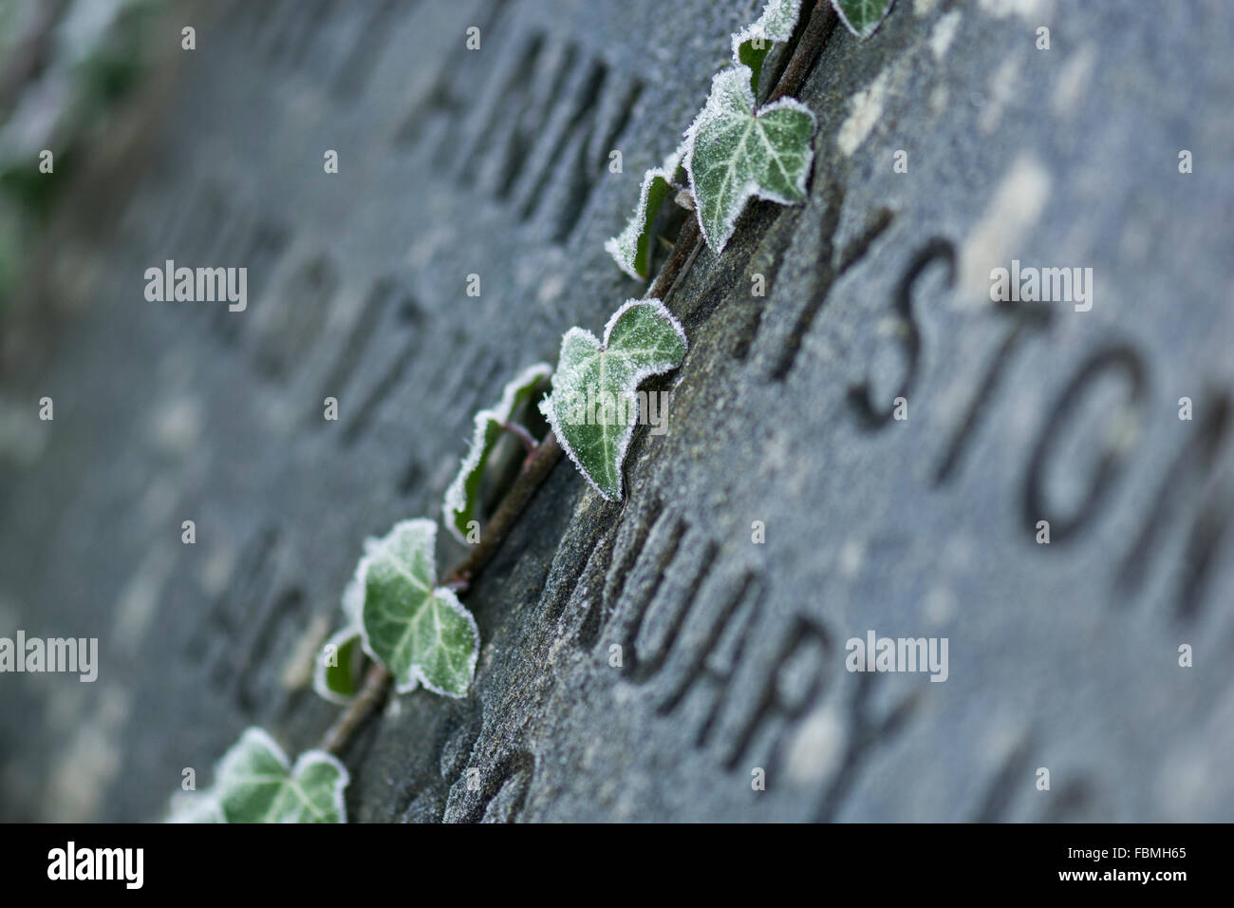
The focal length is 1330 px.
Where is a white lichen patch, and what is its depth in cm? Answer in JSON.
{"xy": [863, 115], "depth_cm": 25.8}
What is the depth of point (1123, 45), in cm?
23.1
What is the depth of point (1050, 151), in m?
0.234
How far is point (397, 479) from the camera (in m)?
0.350
